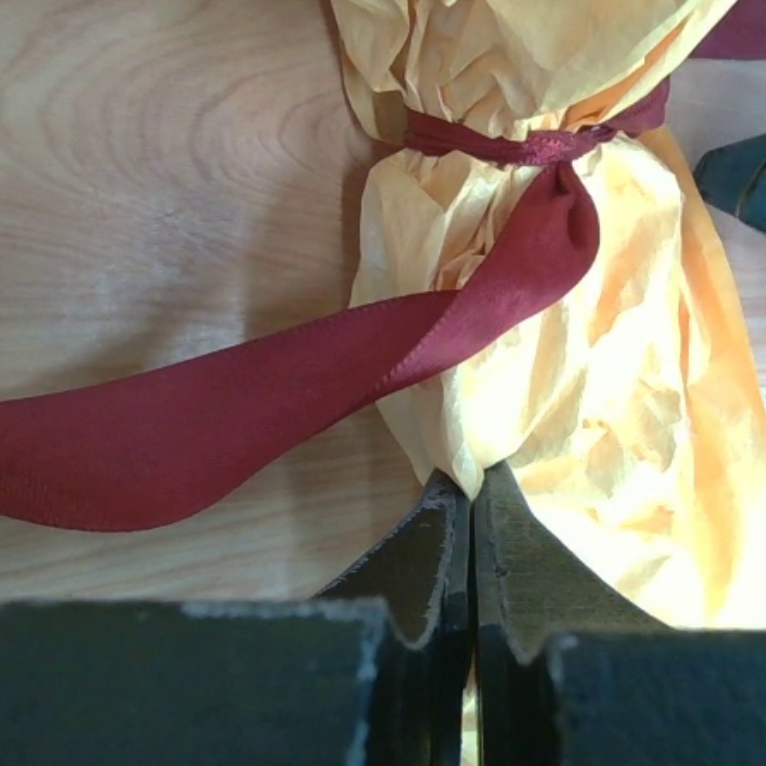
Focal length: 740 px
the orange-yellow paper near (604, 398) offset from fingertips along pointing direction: 9 mm
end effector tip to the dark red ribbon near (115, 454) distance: 67 mm
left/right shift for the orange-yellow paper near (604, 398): right 26 mm
